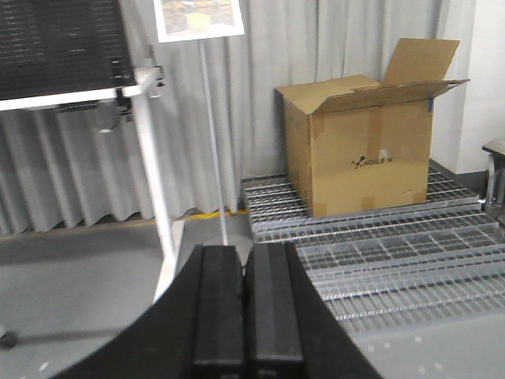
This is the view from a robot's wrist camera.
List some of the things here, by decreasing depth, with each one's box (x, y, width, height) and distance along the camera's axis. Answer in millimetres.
- gray curtain: [0, 0, 458, 234]; 2051 mm
- open cardboard box: [277, 39, 191, 178]; 1541 mm
- white metal desk: [0, 68, 177, 231]; 1395 mm
- white sign stand: [154, 0, 90, 246]; 1390 mm
- black mesh panel: [0, 0, 135, 99]; 1214 mm

